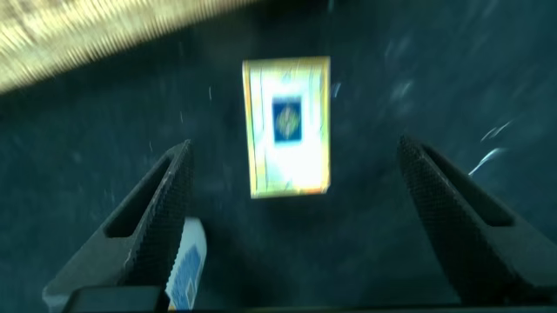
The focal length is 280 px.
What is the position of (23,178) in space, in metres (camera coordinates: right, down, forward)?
(-0.195, 0.018, 0.217)

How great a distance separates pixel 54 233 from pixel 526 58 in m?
0.414

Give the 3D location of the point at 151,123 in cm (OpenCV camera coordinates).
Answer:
(-9.3, -2.4, 21.6)

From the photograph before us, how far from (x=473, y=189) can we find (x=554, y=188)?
267 mm

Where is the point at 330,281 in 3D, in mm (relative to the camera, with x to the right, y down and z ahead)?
(53, 117, 260)

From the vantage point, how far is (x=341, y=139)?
23.2 centimetres

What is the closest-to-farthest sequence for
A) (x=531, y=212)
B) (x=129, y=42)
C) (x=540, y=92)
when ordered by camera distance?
(x=129, y=42)
(x=540, y=92)
(x=531, y=212)

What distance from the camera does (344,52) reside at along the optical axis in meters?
0.215

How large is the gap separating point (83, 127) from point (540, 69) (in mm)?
370

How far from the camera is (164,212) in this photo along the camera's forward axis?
90 mm

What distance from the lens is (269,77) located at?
0.649 ft

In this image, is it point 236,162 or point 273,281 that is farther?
point 273,281

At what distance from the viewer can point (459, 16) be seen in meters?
0.217

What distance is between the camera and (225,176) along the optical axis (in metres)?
0.230

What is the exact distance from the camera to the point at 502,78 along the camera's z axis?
23.2 cm

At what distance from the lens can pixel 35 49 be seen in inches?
6.34

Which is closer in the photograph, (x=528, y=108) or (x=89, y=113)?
(x=89, y=113)

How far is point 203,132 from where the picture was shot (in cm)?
22.0

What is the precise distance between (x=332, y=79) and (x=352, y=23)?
4.3 cm

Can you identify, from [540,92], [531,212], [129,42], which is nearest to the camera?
[129,42]

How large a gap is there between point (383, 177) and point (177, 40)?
198mm

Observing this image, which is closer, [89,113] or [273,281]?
[89,113]

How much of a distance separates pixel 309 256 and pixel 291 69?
0.163m
